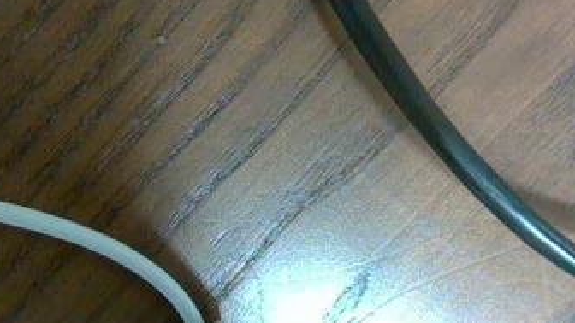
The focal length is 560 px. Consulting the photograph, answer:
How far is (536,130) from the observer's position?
10.9 centimetres

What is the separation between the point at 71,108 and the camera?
81 millimetres

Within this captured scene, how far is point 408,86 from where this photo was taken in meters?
0.095

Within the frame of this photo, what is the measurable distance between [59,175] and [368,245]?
5.5 centimetres

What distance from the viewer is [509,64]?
105mm

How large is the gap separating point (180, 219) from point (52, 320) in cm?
2.7

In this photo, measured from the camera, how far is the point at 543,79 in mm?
108

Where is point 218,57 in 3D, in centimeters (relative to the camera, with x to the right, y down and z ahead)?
(-1.1, -1.6, 8.7)

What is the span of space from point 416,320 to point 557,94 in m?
0.048

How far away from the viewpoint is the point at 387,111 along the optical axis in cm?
9.9

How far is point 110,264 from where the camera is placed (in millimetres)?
86

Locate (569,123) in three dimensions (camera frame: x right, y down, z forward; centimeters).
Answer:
(5.0, -0.7, 11.1)

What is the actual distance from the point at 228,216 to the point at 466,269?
47 millimetres

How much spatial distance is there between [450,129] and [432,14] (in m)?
0.019

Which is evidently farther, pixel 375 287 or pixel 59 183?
pixel 375 287

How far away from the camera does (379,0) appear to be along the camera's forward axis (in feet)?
0.311

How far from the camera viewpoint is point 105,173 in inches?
3.31

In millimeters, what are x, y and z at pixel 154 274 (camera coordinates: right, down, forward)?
(-22, 19, 89)

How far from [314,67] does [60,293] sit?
0.055 metres

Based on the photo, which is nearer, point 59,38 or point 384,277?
point 59,38

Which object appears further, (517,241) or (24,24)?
(517,241)
